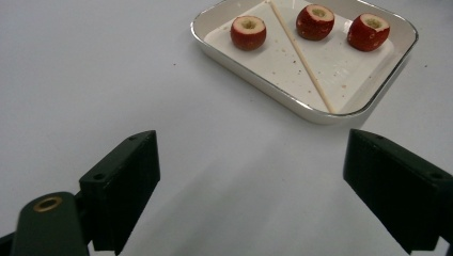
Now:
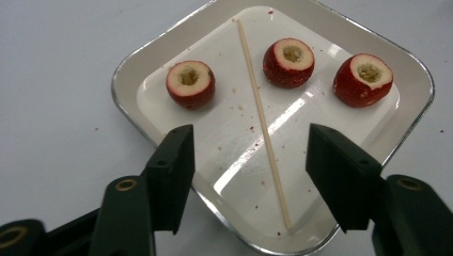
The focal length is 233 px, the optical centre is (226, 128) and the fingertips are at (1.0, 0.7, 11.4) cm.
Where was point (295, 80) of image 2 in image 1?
[322, 30]
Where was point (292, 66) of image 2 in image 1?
[320, 19]
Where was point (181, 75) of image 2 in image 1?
[242, 24]
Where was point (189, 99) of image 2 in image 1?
[250, 39]
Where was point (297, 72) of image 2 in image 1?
[324, 22]
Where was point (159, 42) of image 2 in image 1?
[220, 7]
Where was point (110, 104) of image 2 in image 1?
[183, 49]
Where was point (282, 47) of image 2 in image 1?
[311, 9]
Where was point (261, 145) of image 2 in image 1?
[303, 71]
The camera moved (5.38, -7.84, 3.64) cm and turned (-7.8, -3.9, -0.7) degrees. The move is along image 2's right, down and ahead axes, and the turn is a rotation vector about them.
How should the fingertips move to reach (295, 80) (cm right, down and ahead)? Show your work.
Same point in image 1: (322, 30)
Lens distortion: small
With the camera's turn undone = (322, 30) rotated by (7.8, 3.9, 0.7) degrees = (350, -13)
Shift in y = -13 - 80 = -93 px
Pixels from centre = -13 - 128 = -141 px
Depth = (focal length * move down - pixels from centre * move ahead) / shift = (233 * (-7.84) - (-141) * 3.64) / (-93) = (-1826.72 - (-513.24)) / (-93) = -1313.48 / (-93) = 14.1 cm
Right of the camera = (x - centre x) * depth / focal length = (295 - 226) * 14.1 / 233 = 4.2 cm
Down from the camera = (y - centre y) * depth / focal length = (80 - 128) * 14.1 / 233 = -2.9 cm
Offset = (right, down, depth) - fingertips = (4.2, -2.9, 14.1) - (1.0, 0.7, 11.4) = (3.2, -3.6, 2.7) cm
Between the fingers? no
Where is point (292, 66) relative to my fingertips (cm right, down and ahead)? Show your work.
Same point in image 1: (320, 19)
Lens distortion: small
With the camera's turn undone = (320, 19) rotated by (7.8, 3.9, 0.7) degrees = (349, -26)
Shift in y = -26 - 66 = -92 px
Pixels from centre = -26 - 128 = -154 px
Depth = (focal length * move down - pixels from centre * move ahead) / shift = (233 * (-7.84) - (-154) * 3.64) / (-92) = (-1826.72 - (-560.56)) / (-92) = -1266.16 / (-92) = 13.8 cm
Right of the camera = (x - centre x) * depth / focal length = (292 - 226) * 13.8 / 233 = 3.9 cm
Down from the camera = (y - centre y) * depth / focal length = (66 - 128) * 13.8 / 233 = -3.7 cm
Offset = (right, down, depth) - fingertips = (3.9, -3.7, 13.8) - (1.0, 0.7, 11.4) = (2.9, -4.4, 2.4) cm
Between the fingers? no
